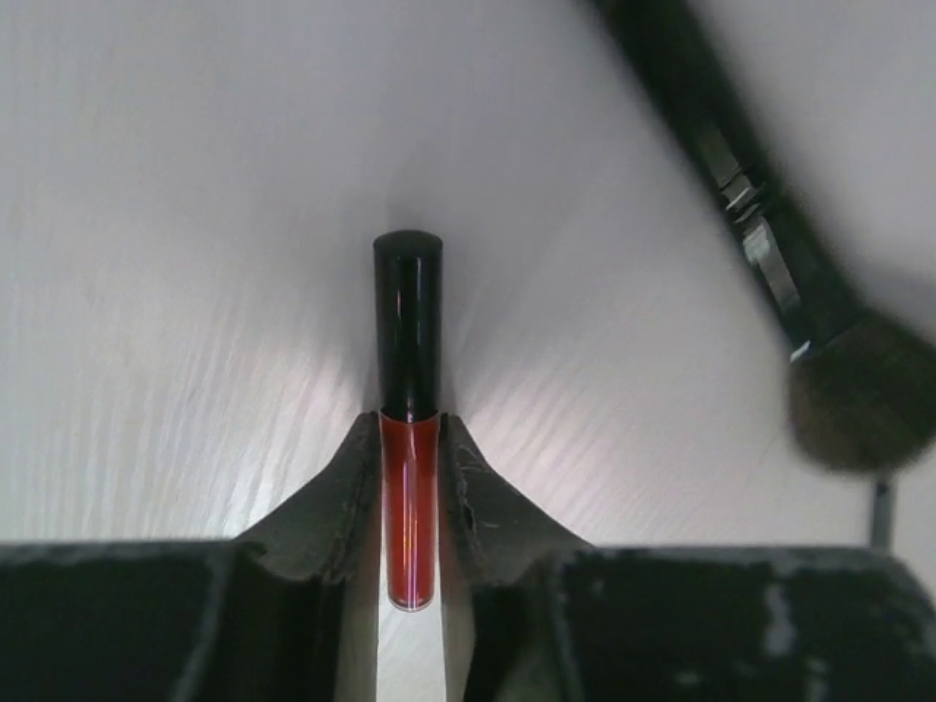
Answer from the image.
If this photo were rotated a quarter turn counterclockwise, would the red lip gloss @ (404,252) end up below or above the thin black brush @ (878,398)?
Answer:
Below.
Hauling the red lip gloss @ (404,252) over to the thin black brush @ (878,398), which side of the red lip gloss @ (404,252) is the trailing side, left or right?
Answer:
Left.
